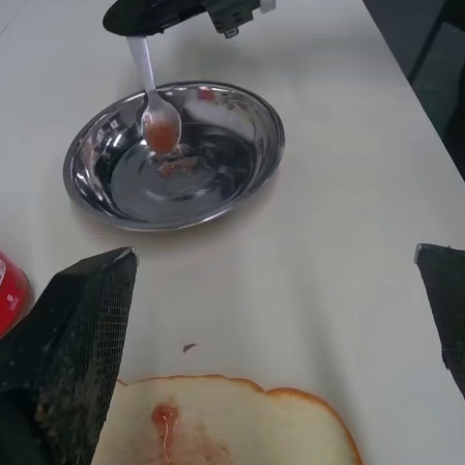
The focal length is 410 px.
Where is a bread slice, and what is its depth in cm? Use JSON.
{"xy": [176, 422], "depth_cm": 16.3}
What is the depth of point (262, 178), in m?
0.238
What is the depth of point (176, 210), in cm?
25.2
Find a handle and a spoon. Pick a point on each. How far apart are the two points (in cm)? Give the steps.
Handle: at (137, 44), depth ≈ 27.7 cm
Spoon: at (160, 119), depth ≈ 28.1 cm
Offset across the image ≈ 5.3 cm
Depth offset = 28.1 − 27.7 = 0.4 cm
Distance = √(offset across the image² + depth offset²) = √(5.3² + 0.4²) = 5.3 cm
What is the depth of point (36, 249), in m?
0.249
